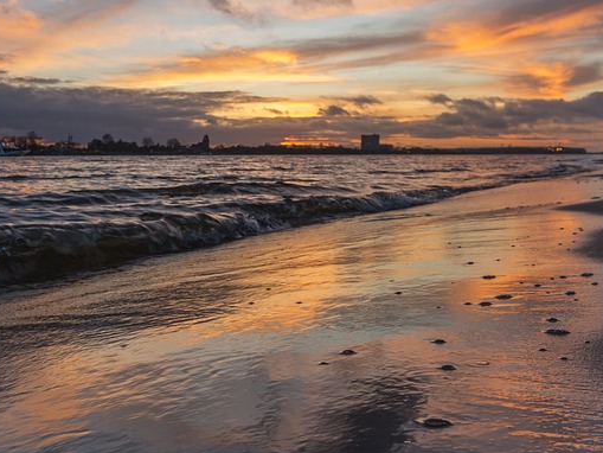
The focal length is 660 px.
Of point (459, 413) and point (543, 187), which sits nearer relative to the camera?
point (459, 413)

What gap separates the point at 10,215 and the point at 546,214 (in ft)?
27.0

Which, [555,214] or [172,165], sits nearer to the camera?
[555,214]

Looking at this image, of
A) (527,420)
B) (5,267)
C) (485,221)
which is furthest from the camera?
(485,221)

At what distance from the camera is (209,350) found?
329cm

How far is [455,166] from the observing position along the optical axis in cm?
5499

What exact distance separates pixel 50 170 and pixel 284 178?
1682cm

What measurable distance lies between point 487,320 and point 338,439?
1.83m

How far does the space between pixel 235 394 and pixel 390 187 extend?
19184mm

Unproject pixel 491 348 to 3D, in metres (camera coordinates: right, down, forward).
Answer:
(0.80, 0.54, 3.22)

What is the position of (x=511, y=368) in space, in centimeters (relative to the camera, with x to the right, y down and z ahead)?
(79, 57, 290)

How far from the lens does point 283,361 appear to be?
10.0 feet

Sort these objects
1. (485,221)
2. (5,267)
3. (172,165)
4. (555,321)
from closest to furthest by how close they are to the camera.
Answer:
1. (555,321)
2. (5,267)
3. (485,221)
4. (172,165)

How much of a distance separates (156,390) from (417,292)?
2386 millimetres

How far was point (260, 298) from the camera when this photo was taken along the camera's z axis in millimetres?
4780

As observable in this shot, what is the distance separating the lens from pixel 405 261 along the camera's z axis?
6228 mm

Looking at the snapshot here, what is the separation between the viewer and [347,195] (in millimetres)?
16905

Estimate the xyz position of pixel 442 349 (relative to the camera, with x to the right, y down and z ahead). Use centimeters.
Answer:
(59, 55, 320)

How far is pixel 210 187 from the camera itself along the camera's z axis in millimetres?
18583

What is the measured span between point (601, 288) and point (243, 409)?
2.93m

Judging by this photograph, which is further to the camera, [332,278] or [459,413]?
[332,278]

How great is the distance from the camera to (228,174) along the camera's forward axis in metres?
30.9

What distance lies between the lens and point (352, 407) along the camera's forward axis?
2.44 metres
